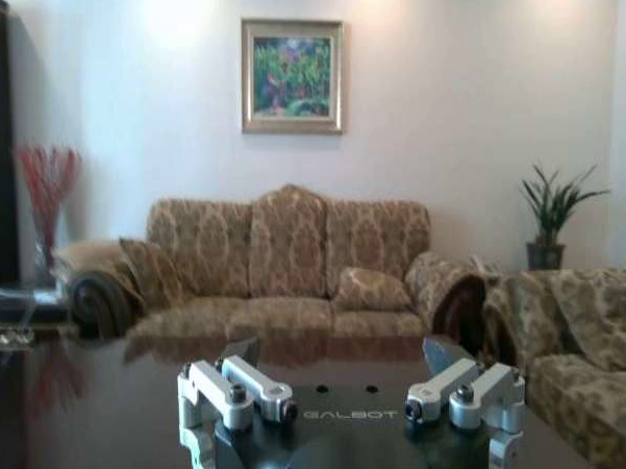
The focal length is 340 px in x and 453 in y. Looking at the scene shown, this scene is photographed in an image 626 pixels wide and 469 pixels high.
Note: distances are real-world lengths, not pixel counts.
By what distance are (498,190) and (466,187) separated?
27.2 cm

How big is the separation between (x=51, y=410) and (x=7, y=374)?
36.4 centimetres

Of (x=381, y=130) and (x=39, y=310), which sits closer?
(x=39, y=310)

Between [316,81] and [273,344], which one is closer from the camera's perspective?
[273,344]

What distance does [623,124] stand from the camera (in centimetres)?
263.5

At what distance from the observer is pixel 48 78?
2.725 metres

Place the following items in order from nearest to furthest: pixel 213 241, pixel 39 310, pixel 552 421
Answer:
pixel 552 421 → pixel 39 310 → pixel 213 241

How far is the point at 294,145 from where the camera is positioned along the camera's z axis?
276.0 cm

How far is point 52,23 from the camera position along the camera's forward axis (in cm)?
270.4

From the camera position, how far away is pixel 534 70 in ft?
8.865

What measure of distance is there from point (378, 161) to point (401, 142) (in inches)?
8.62

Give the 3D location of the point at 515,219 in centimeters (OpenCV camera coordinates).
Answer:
(166.8, -9.4, 273.6)

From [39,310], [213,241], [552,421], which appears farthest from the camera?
[213,241]

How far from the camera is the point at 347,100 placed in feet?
8.959

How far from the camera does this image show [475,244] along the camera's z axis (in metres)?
2.739

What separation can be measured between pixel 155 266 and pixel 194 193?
0.800 m

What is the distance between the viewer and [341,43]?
2.677 m

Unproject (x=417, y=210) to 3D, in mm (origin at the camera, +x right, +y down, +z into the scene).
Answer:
(760, -135, 2453)

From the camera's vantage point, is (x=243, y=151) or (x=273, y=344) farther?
(x=243, y=151)

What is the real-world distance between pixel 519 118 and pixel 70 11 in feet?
12.002

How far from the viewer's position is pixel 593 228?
274.5 centimetres

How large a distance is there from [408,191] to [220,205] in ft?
4.874

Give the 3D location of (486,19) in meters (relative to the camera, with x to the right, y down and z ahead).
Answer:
(1.409, -1.308, 2.688)
